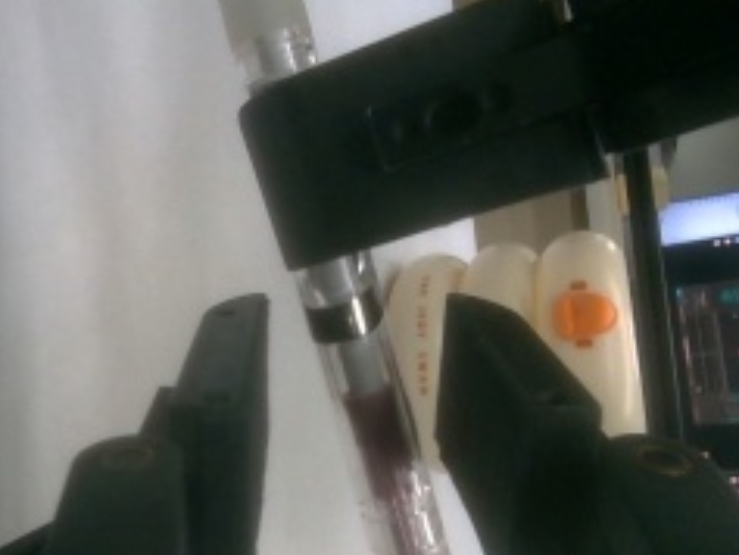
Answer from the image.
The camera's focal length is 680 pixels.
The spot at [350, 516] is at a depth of 246mm.
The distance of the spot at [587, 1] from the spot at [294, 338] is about 168mm.
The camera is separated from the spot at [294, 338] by 223mm.
